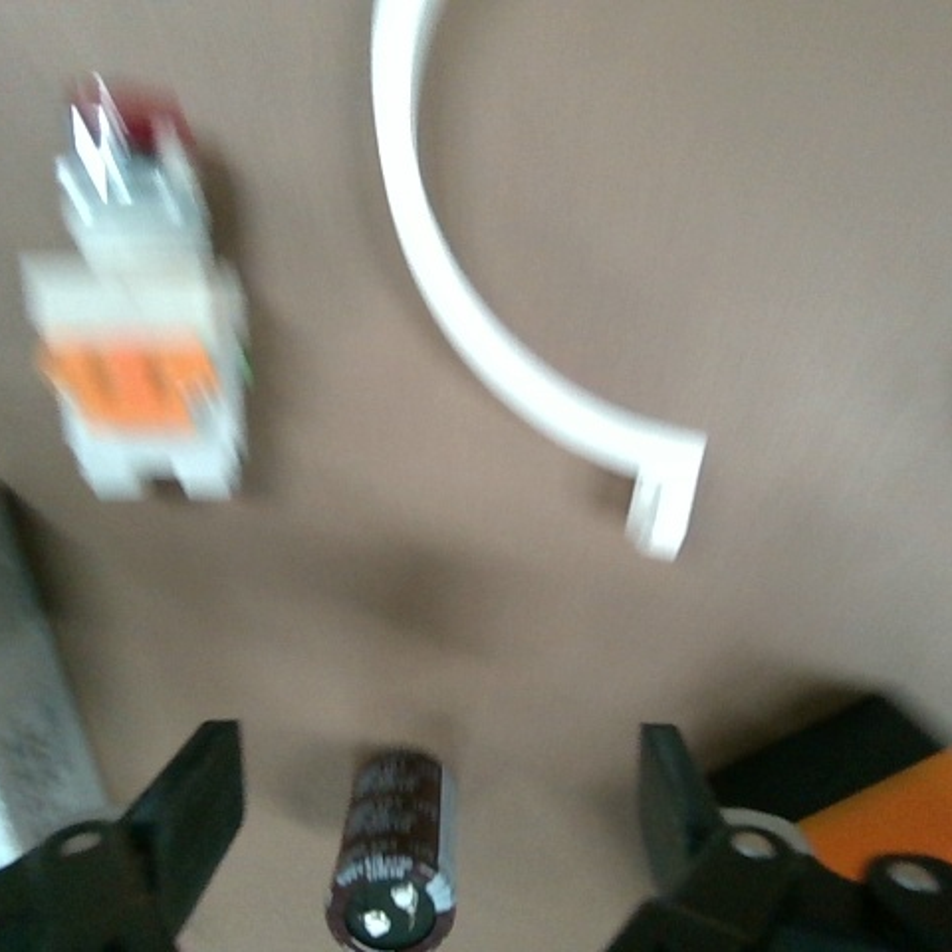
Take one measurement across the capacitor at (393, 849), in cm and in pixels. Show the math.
True span ≈ 2.6 cm
Endpoints: (340, 849), (453, 849)
Span in pixels = 453 - 340 = 113 px
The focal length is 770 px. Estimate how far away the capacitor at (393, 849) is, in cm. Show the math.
Distance from the camera = focal length · true span / span in pixels = 770 · 2.6 / 113 = 17.7 cm
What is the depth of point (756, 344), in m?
0.19
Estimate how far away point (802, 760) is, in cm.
20.6
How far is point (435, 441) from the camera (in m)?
0.19
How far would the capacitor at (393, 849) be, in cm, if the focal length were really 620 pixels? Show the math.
Distance from the camera = focal length · true span / span in pixels = 620 · 2.6 / 113 = 14.3 cm
